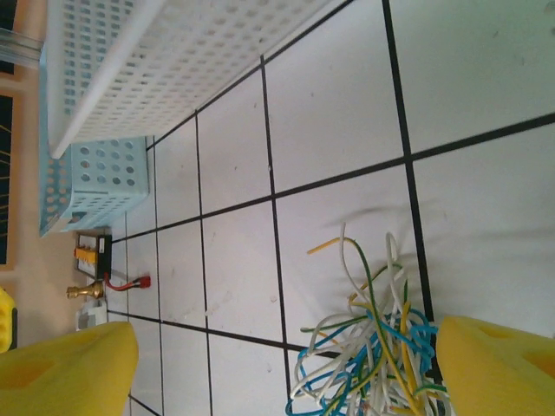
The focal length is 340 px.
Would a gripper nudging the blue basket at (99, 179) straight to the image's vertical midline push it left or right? right
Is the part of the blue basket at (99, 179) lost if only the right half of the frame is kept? yes
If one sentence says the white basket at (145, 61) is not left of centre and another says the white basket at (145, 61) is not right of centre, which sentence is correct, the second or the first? the second
